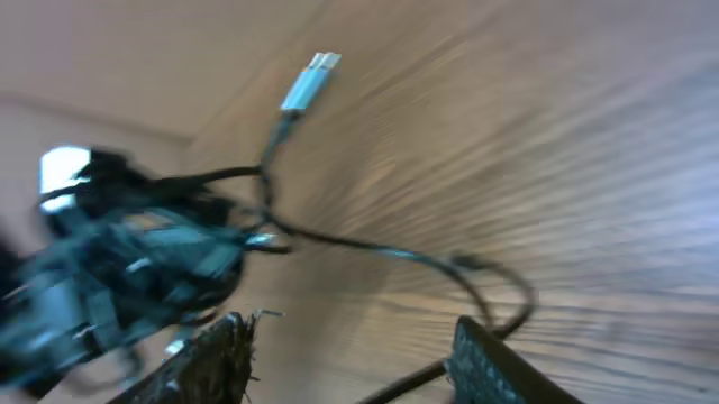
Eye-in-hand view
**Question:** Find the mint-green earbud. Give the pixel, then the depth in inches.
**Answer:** mint-green earbud not found

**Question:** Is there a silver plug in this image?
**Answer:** yes

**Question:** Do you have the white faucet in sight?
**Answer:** no

